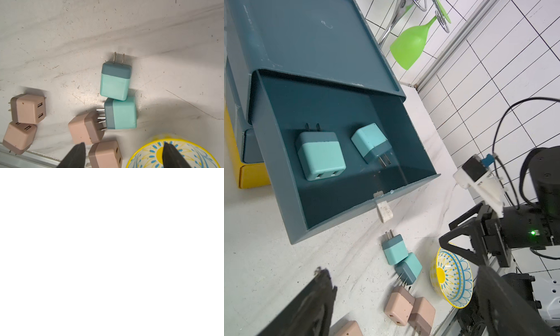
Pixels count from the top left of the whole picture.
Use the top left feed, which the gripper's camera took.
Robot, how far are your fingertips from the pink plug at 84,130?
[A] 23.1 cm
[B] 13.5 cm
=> B
